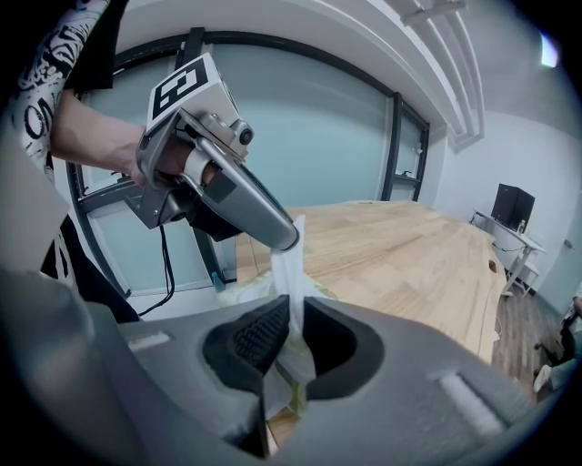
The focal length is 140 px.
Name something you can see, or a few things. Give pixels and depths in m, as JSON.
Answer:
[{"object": "wet wipe", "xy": [294, 258], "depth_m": 0.113}]

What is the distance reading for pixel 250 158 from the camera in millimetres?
794

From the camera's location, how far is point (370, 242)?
0.341 meters

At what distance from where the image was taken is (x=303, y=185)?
1.010 m

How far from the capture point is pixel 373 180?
1287mm

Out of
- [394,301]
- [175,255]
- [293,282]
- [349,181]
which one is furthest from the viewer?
[349,181]

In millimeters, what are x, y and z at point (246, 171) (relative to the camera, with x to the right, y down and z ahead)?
(-49, -60, 134)

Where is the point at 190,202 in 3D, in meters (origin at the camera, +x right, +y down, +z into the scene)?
(-0.104, -0.027, 0.118)

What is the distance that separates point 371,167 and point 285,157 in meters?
0.901

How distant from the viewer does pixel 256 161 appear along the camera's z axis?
2.675 feet

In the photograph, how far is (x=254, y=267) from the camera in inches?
9.83

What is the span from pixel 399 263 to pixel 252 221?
32.2 cm

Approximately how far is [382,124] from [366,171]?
0.547 meters

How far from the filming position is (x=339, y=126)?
2.966 feet

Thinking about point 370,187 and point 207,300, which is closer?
point 207,300

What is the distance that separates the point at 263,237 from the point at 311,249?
8.47 inches

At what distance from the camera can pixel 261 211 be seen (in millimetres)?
95

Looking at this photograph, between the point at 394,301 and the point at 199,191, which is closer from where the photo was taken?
the point at 199,191
